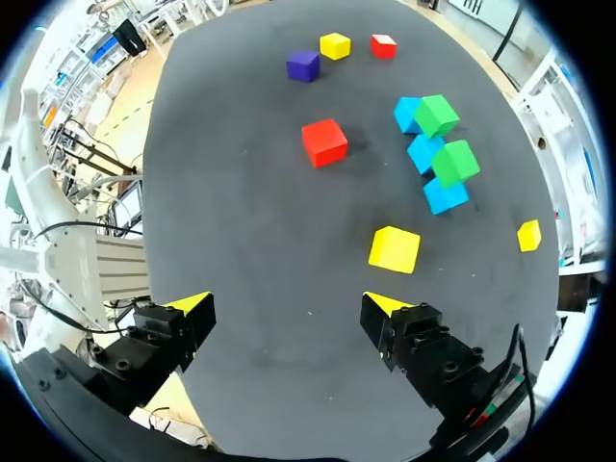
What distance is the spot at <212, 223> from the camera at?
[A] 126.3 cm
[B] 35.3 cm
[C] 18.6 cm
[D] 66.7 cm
C
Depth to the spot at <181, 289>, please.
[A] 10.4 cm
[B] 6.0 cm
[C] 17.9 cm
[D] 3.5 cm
C
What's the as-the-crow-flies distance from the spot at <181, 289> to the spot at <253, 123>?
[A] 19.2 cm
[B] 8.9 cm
A
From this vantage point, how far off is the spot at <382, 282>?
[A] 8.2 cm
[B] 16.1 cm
B
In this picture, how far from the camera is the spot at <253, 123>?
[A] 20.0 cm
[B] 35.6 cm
A
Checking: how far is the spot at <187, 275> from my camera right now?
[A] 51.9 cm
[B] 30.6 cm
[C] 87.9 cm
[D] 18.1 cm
D
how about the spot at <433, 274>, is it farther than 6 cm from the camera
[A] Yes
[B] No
A
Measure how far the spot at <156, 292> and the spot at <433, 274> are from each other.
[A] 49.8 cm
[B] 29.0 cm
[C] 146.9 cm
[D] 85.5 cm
B
